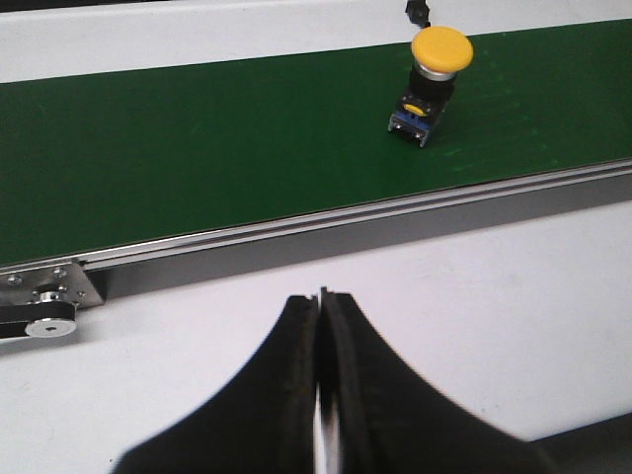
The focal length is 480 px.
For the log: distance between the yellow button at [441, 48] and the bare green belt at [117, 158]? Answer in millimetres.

223 mm

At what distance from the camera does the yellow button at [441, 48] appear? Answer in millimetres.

301 mm

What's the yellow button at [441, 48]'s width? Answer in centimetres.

3.7 cm

